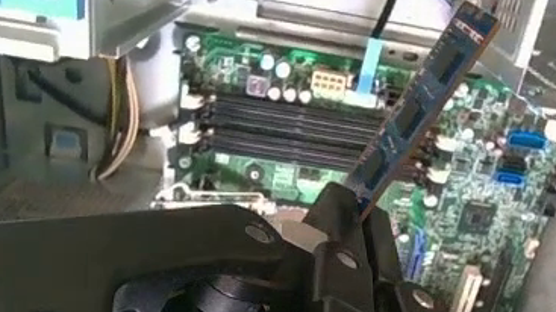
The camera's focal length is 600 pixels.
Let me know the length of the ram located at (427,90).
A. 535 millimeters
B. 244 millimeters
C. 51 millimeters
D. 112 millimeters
C
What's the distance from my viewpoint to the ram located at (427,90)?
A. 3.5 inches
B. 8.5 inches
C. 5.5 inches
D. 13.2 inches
C
